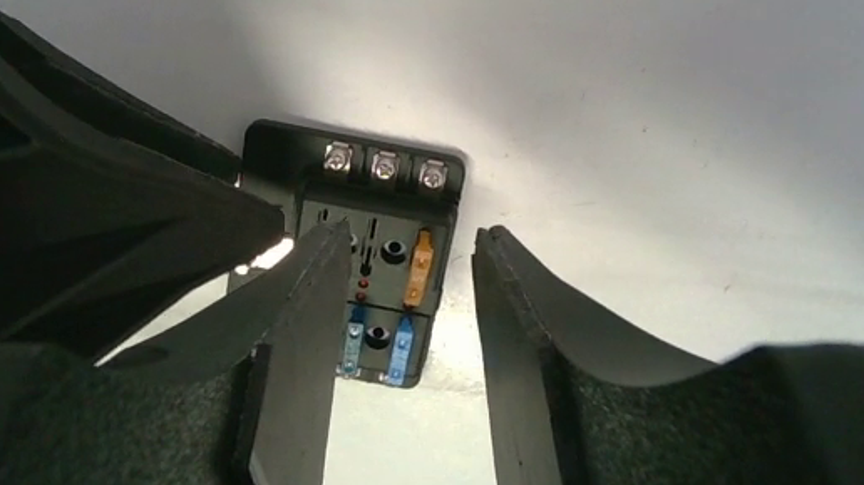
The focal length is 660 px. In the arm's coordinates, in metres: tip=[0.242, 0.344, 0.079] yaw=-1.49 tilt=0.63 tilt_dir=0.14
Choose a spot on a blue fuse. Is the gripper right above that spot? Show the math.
Blue fuse: pixel (406, 333)
Going straight down, the gripper lands at: (414, 170)
Error right in the picture ~ -0.003 m
Error up in the picture ~ -0.050 m
Picture right, in the arm's axes = (cos(yaw), sin(yaw)) = (cos(-1.49), sin(-1.49)) = (0.081, -0.997)
Picture up, in the arm's axes = (-sin(yaw), cos(yaw)) = (0.997, 0.081)
Move = error right * picture right + error up * picture up = -0.003 * (0.081, -0.997) + (-0.050) * (0.997, 0.081) = (-0.050, -0.001) m
Target = tip + move = (0.242, 0.344) + (-0.050, -0.001) = (0.192, 0.343) m
Length of the move = sqrt((-0.050)**2 + (-0.001)**2) = 0.050 m
Lined up (within 0.02 m)? 0.050 >= 0.02, so no
